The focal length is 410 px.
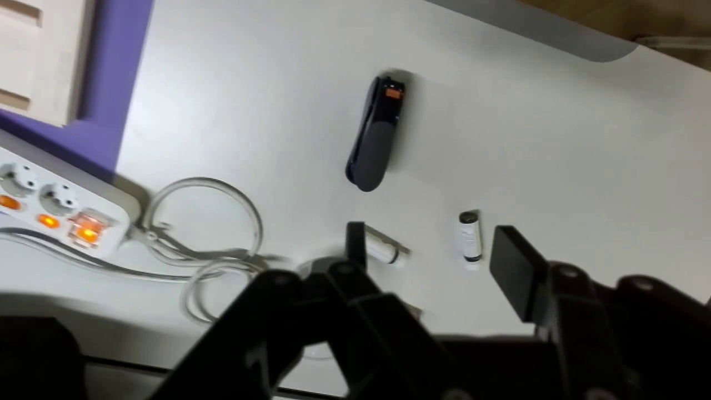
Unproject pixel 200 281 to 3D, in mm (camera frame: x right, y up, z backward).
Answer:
(-208, -106, -539)

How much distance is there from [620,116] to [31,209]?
71.4cm

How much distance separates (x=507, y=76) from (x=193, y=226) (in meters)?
0.429

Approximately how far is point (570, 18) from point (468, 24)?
0.425 feet

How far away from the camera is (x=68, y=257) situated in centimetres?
50.1

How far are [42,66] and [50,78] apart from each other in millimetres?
12

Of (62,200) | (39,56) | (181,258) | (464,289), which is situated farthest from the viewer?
(464,289)

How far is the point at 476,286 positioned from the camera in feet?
1.957

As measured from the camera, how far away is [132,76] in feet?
1.463

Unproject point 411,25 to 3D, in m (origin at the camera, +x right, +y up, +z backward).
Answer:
(0.061, 0.199, -0.459)

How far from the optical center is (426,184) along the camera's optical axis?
1.737ft

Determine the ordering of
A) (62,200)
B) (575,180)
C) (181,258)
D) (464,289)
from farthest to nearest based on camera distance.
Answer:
(464,289) → (575,180) → (181,258) → (62,200)

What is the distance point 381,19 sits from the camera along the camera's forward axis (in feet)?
1.487

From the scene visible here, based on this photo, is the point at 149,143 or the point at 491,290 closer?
the point at 149,143

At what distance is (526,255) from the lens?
138 millimetres

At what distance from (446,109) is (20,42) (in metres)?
0.464

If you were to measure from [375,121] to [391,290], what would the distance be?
259mm

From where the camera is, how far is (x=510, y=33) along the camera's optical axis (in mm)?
474

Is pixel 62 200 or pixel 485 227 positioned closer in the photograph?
pixel 62 200

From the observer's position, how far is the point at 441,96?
49.1 centimetres

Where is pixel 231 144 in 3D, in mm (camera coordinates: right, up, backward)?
(-150, 68, -482)

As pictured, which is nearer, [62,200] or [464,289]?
[62,200]

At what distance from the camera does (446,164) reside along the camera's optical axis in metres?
0.522
